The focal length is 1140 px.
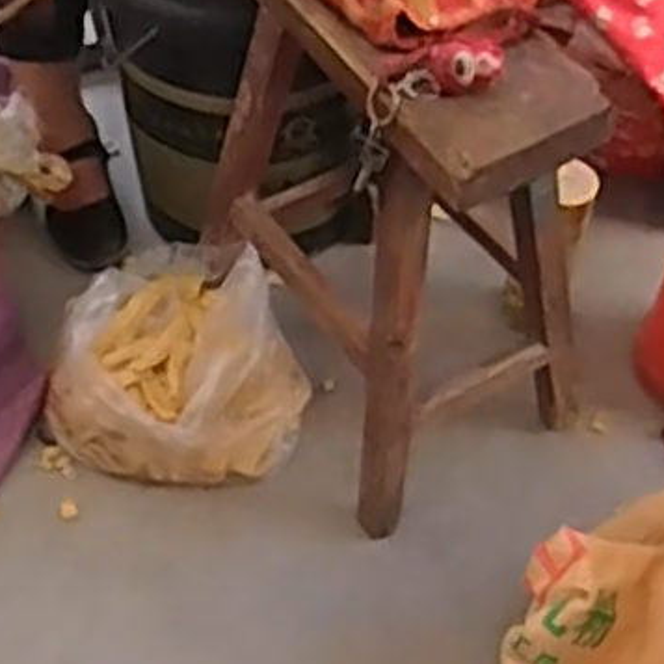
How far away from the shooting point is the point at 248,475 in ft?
3.731

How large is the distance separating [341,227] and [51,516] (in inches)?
19.17

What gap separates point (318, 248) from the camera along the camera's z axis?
1.364m

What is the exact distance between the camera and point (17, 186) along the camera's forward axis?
122.7cm

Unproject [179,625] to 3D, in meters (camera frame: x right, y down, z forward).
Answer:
(-0.142, 0.273, 1.031)

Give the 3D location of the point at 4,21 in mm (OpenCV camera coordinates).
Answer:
(-332, -311, 1195)

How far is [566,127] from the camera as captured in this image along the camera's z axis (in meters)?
0.826

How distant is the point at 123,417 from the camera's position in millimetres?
1102

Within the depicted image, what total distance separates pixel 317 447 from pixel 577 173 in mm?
377

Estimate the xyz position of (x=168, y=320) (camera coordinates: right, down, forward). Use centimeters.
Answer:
(-16.9, -0.9, 118.0)

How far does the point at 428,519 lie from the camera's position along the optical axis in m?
1.113

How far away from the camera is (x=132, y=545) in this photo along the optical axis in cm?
109.3

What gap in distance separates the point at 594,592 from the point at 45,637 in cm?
50.5

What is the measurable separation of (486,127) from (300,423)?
445 mm

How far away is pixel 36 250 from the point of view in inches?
52.54

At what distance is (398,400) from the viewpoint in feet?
3.333

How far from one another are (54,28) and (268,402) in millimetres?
453
